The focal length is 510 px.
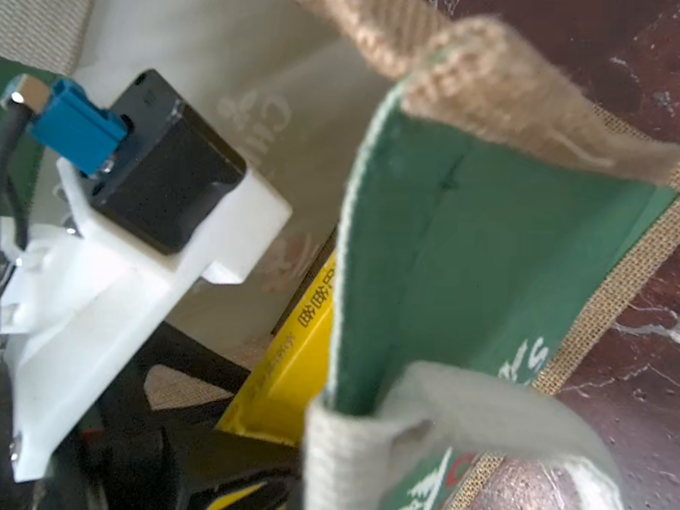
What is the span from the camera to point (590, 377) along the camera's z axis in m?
0.266

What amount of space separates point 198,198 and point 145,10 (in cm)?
10.7

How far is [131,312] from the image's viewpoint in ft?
0.424

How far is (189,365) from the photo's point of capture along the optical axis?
197 mm

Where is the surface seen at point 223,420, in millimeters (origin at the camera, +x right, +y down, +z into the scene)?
(-48, 62, 212)

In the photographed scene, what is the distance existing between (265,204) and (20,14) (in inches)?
4.70

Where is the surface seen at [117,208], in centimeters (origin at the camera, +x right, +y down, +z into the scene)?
(-5.1, -1.0, 11.5)

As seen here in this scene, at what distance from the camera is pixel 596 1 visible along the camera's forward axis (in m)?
0.263

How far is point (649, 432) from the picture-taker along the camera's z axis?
0.251 metres

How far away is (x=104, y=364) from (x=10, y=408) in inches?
1.14

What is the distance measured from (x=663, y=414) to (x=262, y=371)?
18.7 cm

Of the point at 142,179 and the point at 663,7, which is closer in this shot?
the point at 142,179

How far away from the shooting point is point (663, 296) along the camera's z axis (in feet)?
0.809

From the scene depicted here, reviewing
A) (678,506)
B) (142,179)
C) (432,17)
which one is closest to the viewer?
(432,17)

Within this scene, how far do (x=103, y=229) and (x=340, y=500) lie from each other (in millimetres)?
77

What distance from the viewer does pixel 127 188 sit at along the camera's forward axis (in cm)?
11.3

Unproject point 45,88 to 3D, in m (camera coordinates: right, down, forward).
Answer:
(-0.068, -0.036, 0.113)

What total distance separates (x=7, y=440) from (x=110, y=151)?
0.243 ft

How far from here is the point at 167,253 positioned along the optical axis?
0.124 meters

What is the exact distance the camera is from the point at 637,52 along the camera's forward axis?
0.826 feet

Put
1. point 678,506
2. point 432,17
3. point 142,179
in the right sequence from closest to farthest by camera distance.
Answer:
1. point 432,17
2. point 142,179
3. point 678,506
